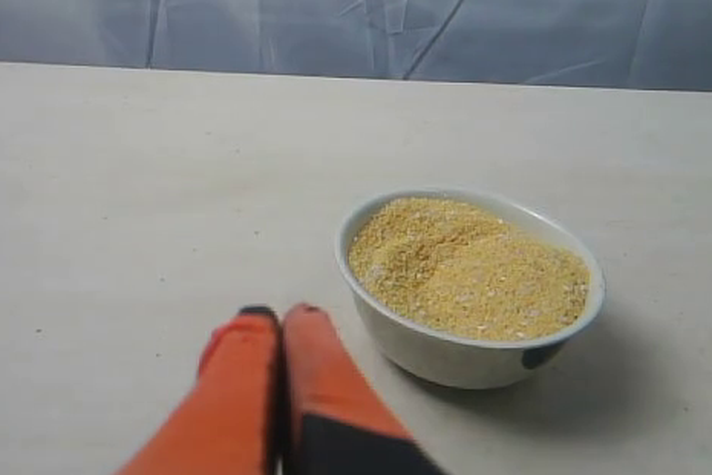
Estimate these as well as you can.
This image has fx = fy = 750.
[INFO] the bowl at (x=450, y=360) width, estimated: 0.12 metres.
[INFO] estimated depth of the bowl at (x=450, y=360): 0.33 metres.
